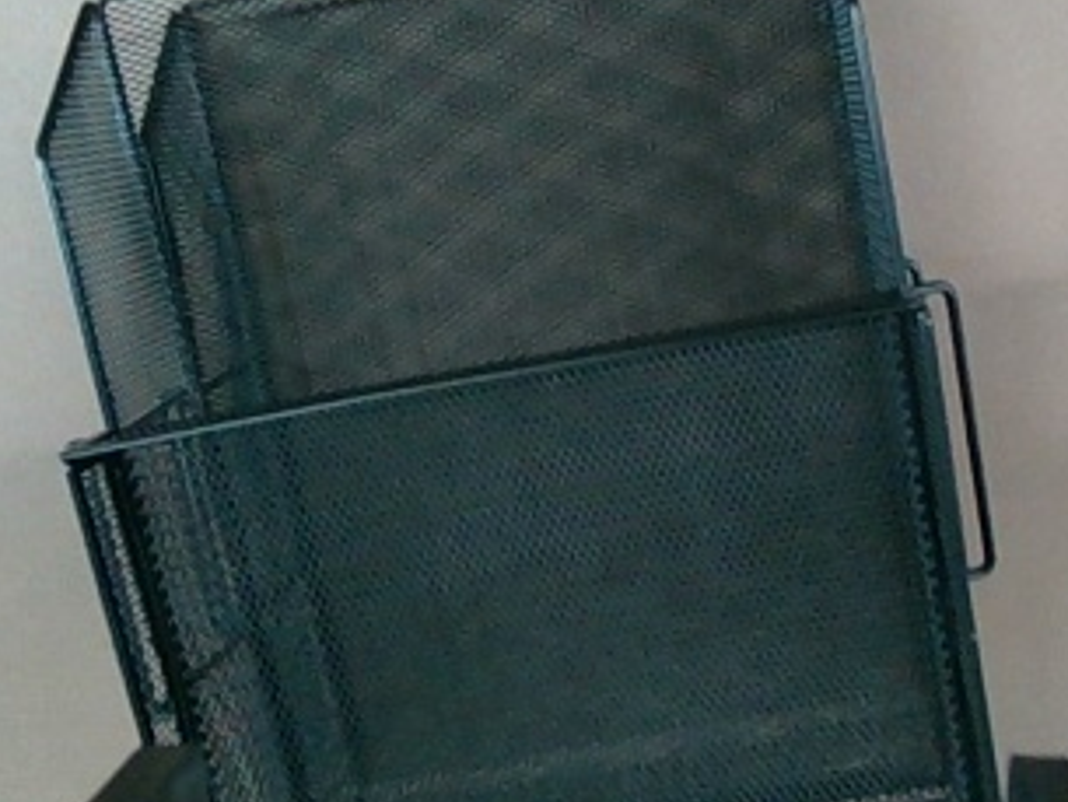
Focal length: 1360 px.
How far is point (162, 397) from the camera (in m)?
0.443
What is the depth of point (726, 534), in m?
0.541
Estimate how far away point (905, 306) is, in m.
0.383
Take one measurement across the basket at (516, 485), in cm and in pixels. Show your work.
Actual span ~ 25.5 cm
Edges: (93, 547), (945, 397)
Apparent span = sqrt((945 - 93)**2 + (547 - 397)**2) = 865 px
